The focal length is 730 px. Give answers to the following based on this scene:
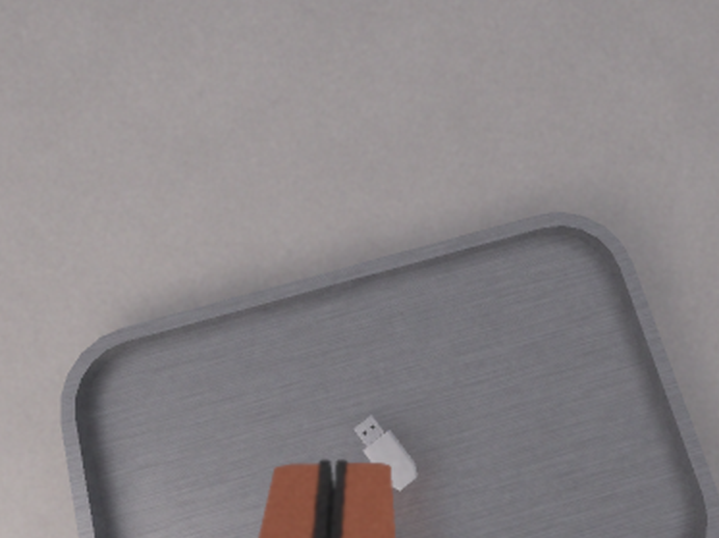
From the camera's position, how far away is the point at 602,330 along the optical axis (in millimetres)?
398

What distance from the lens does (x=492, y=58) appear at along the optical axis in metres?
0.445

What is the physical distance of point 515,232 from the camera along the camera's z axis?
0.399 meters

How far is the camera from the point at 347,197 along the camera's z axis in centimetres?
42.9

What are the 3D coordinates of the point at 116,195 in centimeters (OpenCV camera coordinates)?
(-14.3, -4.3, 43.8)

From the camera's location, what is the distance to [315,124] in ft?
1.449

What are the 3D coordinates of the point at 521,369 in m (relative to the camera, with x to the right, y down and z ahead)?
(0.089, 0.055, 0.395)

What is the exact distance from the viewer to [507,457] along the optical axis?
385 millimetres

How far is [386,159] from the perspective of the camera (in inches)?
17.06

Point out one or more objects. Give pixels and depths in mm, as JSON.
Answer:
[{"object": "USB stick", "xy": [386, 452], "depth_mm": 382}, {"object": "tray", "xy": [469, 390], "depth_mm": 394}]

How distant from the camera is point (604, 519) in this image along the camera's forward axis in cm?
37.4

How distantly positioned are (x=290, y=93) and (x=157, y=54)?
88 mm
